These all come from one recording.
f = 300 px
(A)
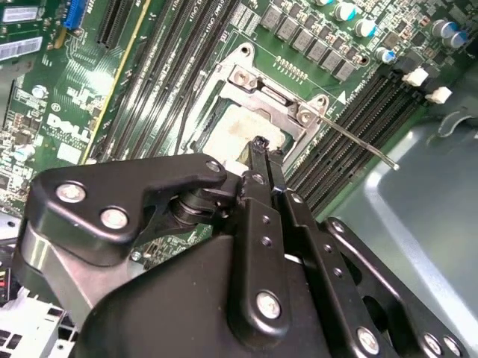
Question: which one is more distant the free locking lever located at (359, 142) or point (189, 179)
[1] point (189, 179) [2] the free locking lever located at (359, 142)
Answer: 2

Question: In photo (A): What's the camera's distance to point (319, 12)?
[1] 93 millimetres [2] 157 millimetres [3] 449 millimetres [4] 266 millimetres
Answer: 2

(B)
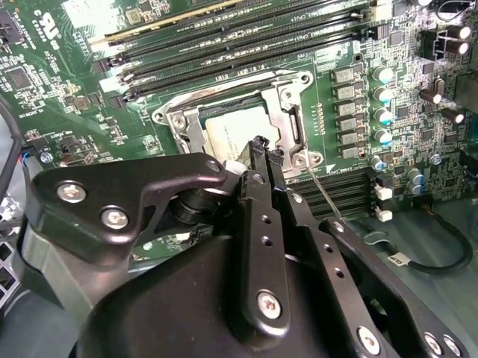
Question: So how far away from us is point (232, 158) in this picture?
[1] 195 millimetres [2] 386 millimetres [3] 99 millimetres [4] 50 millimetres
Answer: 1

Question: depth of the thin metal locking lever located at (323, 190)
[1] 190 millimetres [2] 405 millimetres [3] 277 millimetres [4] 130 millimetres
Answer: 1

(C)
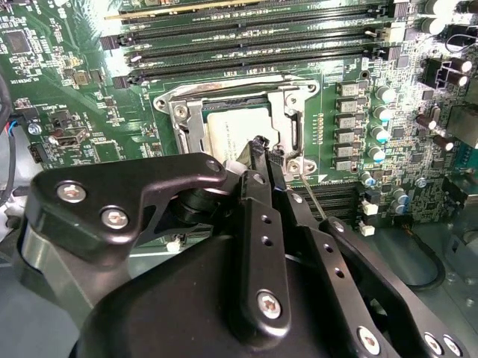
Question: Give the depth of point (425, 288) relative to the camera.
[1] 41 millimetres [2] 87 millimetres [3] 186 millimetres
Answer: 3

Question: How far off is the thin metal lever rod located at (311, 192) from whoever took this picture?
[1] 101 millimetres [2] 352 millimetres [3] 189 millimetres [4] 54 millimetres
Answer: 3

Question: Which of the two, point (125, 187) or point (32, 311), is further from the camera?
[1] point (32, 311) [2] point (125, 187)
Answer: 1

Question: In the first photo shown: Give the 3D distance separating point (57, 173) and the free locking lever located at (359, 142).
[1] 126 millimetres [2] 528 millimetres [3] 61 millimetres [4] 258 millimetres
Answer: 1

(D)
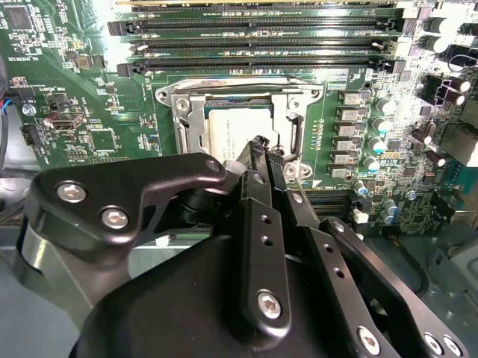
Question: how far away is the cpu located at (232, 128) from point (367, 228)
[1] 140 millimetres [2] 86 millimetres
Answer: 1

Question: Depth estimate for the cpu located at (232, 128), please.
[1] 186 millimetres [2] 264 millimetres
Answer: 1

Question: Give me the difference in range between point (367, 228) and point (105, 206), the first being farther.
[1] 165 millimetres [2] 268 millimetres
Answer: 1

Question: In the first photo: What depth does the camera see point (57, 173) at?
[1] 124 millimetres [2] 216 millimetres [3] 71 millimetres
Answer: 3

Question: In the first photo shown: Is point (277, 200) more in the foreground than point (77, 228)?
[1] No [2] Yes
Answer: 1

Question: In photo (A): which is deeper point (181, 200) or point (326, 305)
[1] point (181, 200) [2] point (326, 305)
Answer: 1

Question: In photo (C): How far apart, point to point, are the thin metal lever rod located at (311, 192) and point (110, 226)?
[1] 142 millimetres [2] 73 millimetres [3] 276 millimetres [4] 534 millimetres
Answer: 1

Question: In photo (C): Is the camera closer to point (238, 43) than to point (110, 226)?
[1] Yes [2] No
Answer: 2

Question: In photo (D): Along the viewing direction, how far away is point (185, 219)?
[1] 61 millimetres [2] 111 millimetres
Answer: 2

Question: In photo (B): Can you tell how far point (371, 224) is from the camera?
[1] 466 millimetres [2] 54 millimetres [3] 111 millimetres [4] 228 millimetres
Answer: 4

